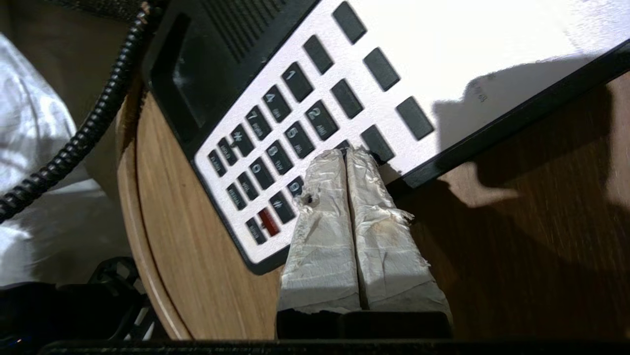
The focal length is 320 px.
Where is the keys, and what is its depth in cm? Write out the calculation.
Position in the image: (294, 140)
Edge pixels: (290, 126), (307, 154)
Size in pixels = √((307 - 290)² + (154 - 126)²) = 33 px
Actual size ≈ 1.5 cm
Depth = focal length · actual size / size in pixels = 320 · 1.5 / 33 = 14.5 cm
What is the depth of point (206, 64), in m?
0.182
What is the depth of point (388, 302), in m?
0.069
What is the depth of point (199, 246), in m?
0.252
